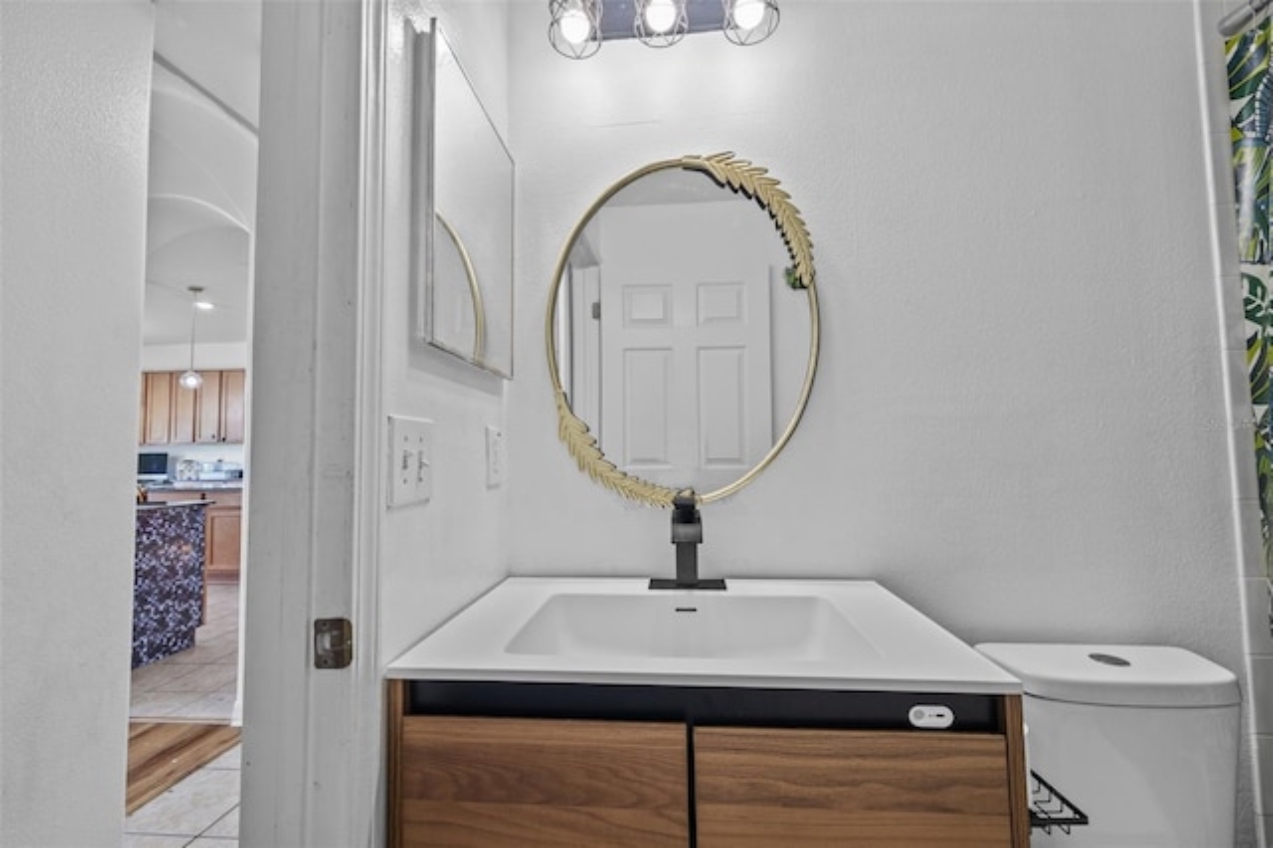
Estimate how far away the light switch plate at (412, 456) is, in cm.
89.1
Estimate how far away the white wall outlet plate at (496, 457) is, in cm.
133.8
